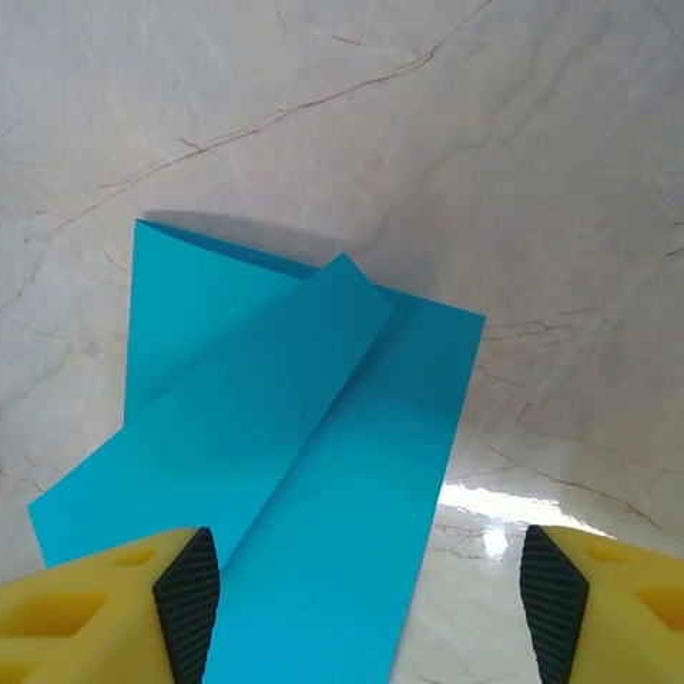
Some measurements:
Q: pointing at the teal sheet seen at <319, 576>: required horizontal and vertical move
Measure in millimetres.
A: It needs 11 mm to the left and 40 mm down.
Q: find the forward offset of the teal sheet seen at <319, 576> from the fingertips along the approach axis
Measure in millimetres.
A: Roughly 30 mm ahead of the tips.
